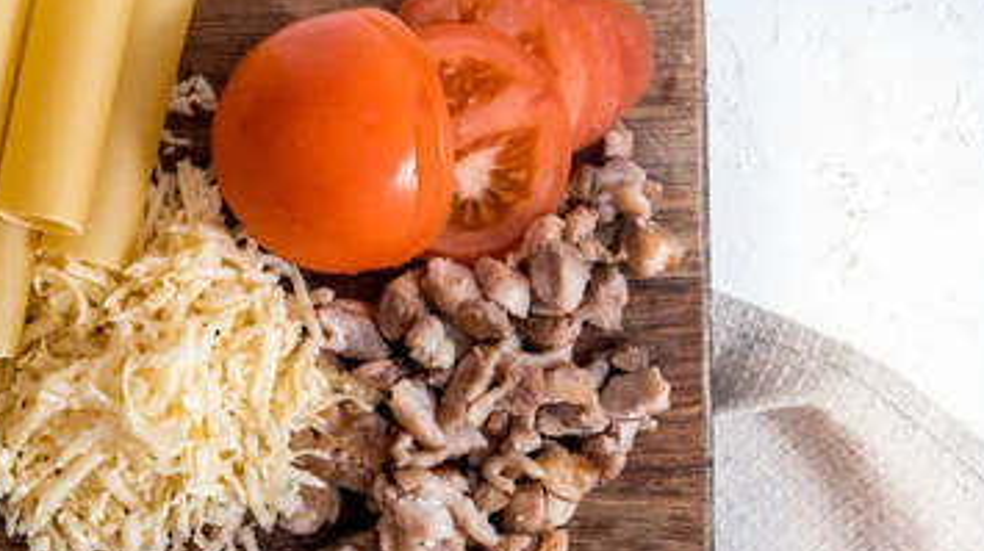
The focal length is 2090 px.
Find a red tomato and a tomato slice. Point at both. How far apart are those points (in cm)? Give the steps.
Red tomato: at (336, 142), depth ≈ 53.4 cm
Tomato slice: at (497, 139), depth ≈ 55.4 cm
Gap across the image ≈ 4.4 cm
Depth gap = 55.4 − 53.4 = 2.0 cm
Distance = √(gap across the image² + depth gap²) = √(4.4² + 2.0²) = 4.8 cm
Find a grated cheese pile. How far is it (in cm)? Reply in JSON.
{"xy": [142, 402], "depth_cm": 55.1}
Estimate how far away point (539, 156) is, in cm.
55.3
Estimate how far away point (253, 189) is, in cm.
55.2
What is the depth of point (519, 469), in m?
0.570
